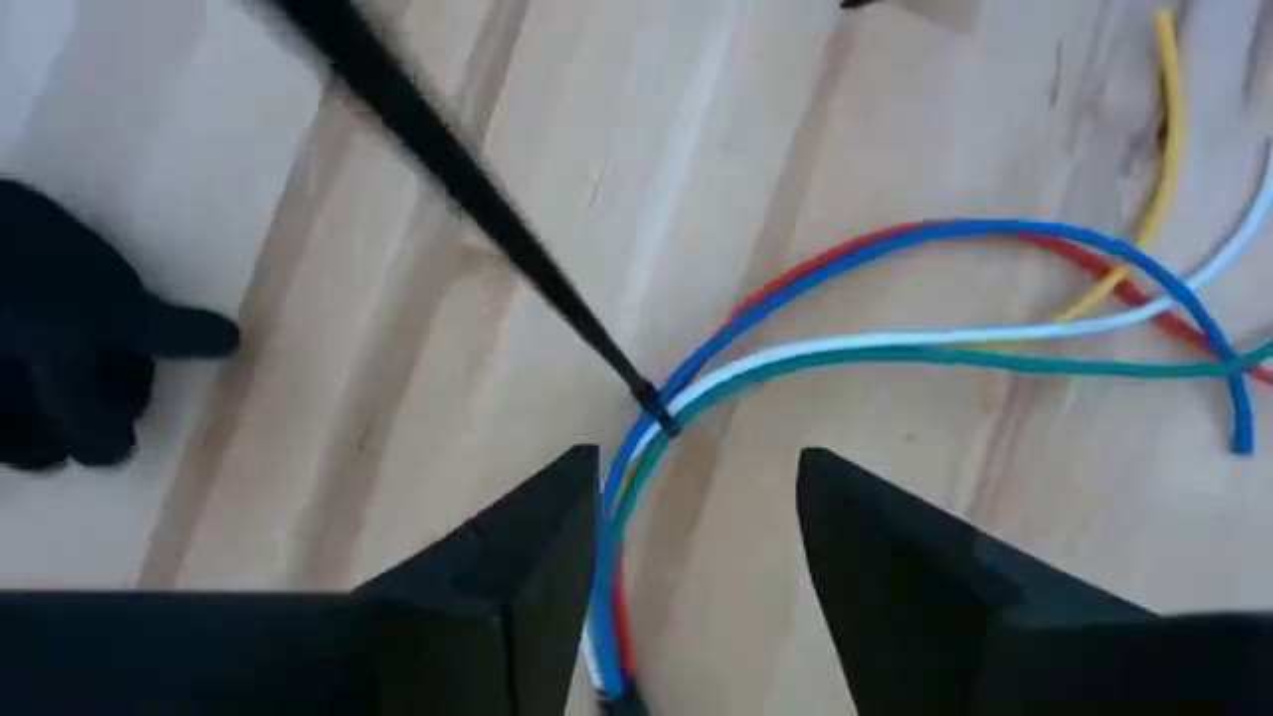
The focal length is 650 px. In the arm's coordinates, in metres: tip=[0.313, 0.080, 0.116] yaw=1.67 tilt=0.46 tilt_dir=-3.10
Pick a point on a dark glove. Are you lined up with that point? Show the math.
Dark glove: pixel (90, 329)
Going straight down, the gripper lands at: (663, 457)
Gap right in the picture ~ -0.164 m
Gap up in the picture ~ 0.036 m
Picture right, in the arm's axes = (cos(yaw), sin(yaw)) = (cos(1.67), sin(1.67)) = (-0.099, 0.995)
Picture up, in the arm's axes = (-sin(yaw), cos(yaw)) = (-0.995, -0.099)
Move = gap right * picture right + gap up * picture up = -0.164 * (-0.099, 0.995) + 0.036 * (-0.995, -0.099) = (-0.020, -0.167) m
Goal = tip + move = (0.313, 0.080) + (-0.020, -0.167) = (0.293, -0.087) m
Length of the move = sqrt((-0.020)**2 + (-0.167)**2) = 0.168 m
Lined up (within 0.02 m)? 0.168 >= 0.02, so no
